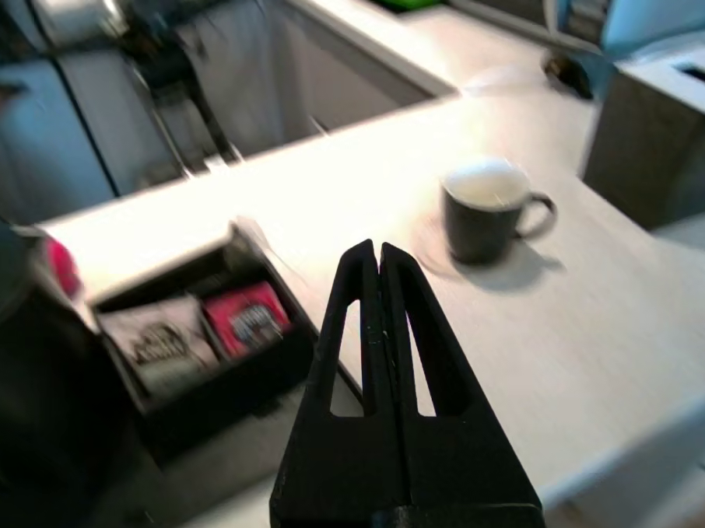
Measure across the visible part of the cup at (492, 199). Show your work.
Actual size: about 10.0 cm
Opposite edges: (480, 162), (509, 249)
Size in the image = sqrt((509 - 480)^2 + (249 - 162)^2) = 92 px
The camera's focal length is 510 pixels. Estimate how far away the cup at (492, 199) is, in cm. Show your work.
Depth = focal length * actual size / size in the image = 510 * 10.0 / 92 = 55.4 cm
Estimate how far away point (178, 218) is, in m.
0.693
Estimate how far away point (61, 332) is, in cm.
37.6
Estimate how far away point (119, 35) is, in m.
1.340
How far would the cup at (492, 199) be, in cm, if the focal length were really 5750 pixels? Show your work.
Depth = focal length * actual size / size in the image = 5750 * 10.0 / 92 = 625.0 cm
